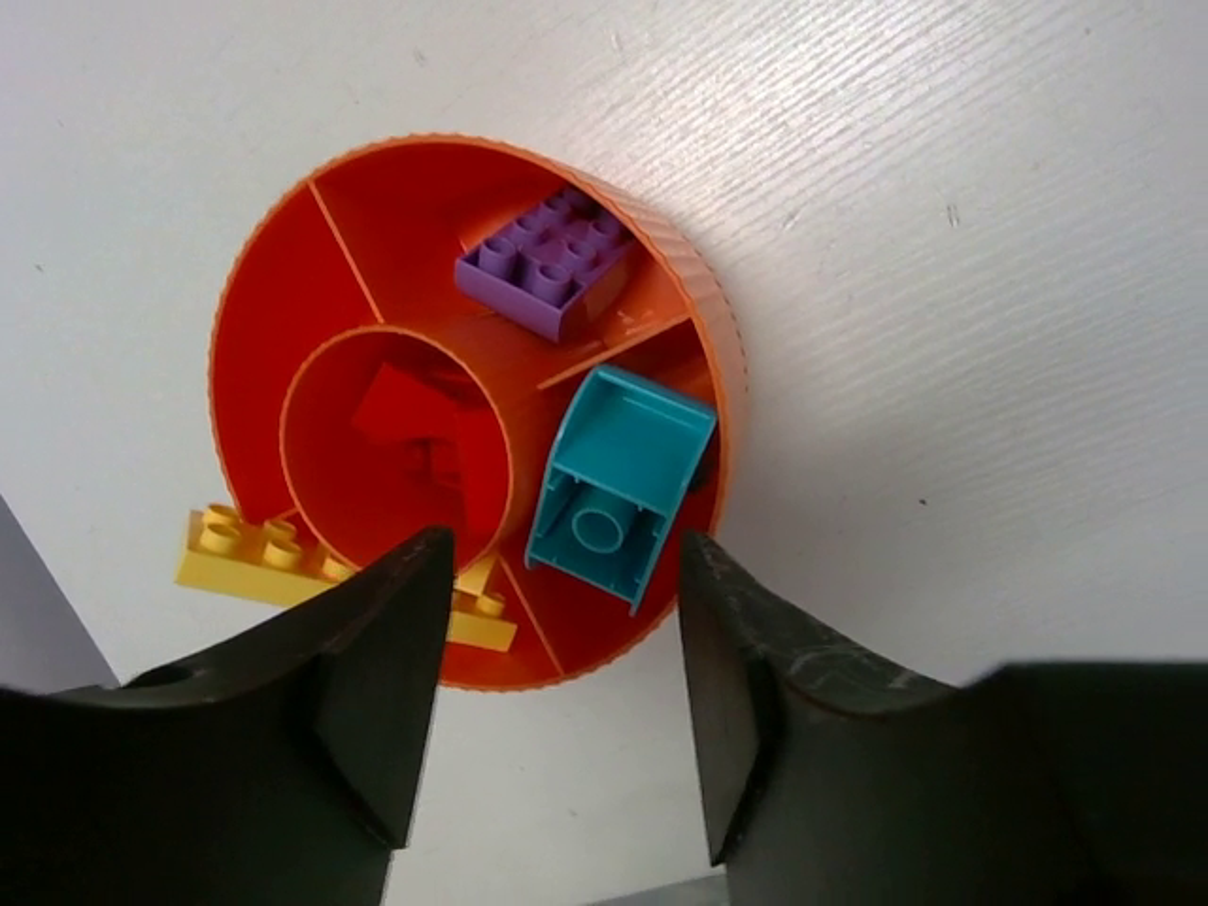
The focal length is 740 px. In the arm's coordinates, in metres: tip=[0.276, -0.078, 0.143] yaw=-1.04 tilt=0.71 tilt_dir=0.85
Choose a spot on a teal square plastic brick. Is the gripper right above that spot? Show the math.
Teal square plastic brick: at (631, 442)
Spot straight below the gripper: (603, 502)
Gap right in the image ≈ 0.006 m
Gap up in the image ≈ 0.014 m
Image right, in the arm's axes = (cos(yaw), sin(yaw)) = (cos(-1.04), sin(-1.04)) = (0.506, -0.862)
Image up, in the arm's axes = (-sin(yaw), cos(yaw)) = (0.862, 0.506)
Move = gap right × image right + gap up × image up = 0.006 × (0.506, -0.862) + 0.014 × (0.862, 0.506) = (0.015, 0.002) m
Target = tip + move = (0.276, -0.078) + (0.015, 0.002) = (0.291, -0.076) m
Length of the move = √(0.015² + 0.002²) = 0.015 m
Lined up (within 0.02 m)? 0.015 < 0.02, so yes
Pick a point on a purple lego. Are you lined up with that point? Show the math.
Purple lego: at (552, 268)
Spot straight below the gripper: (603, 502)
Gap right in the image ≈ -0.020 m
Gap up in the image ≈ 0.056 m
Image right, in the arm's axes = (cos(yaw), sin(yaw)) = (cos(-1.04), sin(-1.04)) = (0.506, -0.862)
Image up, in the arm's axes = (-sin(yaw), cos(yaw)) = (0.862, 0.506)
Move = gap right × image right + gap up × image up = -0.020 × (0.506, -0.862) + 0.056 × (0.862, 0.506) = (0.038, 0.046) m
Target = tip + move = (0.276, -0.078) + (0.038, 0.046) = (0.314, -0.032) m
Length of the move = √(0.038² + 0.046²) = 0.060 m
Lined up (within 0.02 m)? 0.060 ≥ 0.02, so no
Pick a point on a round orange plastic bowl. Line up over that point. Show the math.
Round orange plastic bowl: at (342, 306)
Spot straight below the gripper: (603, 502)
Gap right in the image ≈ -0.092 m
Gap up in the image ≈ 0.046 m
Image right, in the arm's axes = (cos(yaw), sin(yaw)) = (cos(-1.04), sin(-1.04)) = (0.506, -0.862)
Image up, in the arm's axes = (-sin(yaw), cos(yaw)) = (0.862, 0.506)
Move = gap right × image right + gap up × image up = -0.092 × (0.506, -0.862) + 0.046 × (0.862, 0.506) = (-0.007, 0.103) m
Target = tip + move = (0.276, -0.078) + (-0.007, 0.103) = (0.269, 0.025) m
Length of the move = √((-0.007)² + 0.103²) = 0.103 m
Already lined up (within 0.02 m)? 0.103 ≥ 0.02, so no
